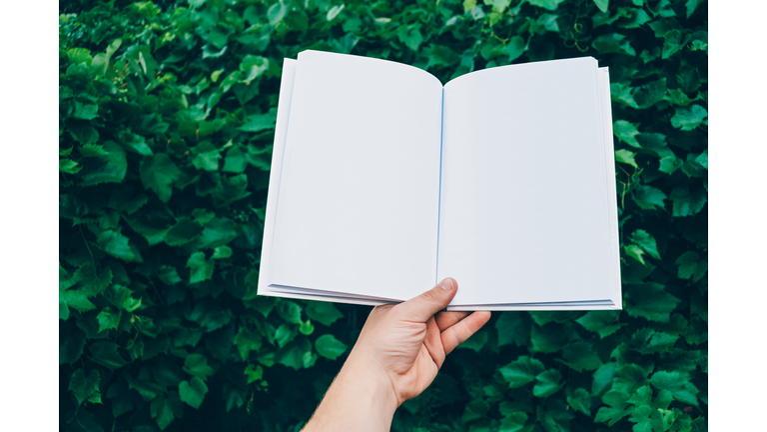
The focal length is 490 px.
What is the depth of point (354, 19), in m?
0.582
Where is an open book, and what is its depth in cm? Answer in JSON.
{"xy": [443, 186], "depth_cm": 44.3}
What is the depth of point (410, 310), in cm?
42.3
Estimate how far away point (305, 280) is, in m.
0.402
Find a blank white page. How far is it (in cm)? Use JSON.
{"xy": [359, 179], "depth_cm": 42.0}
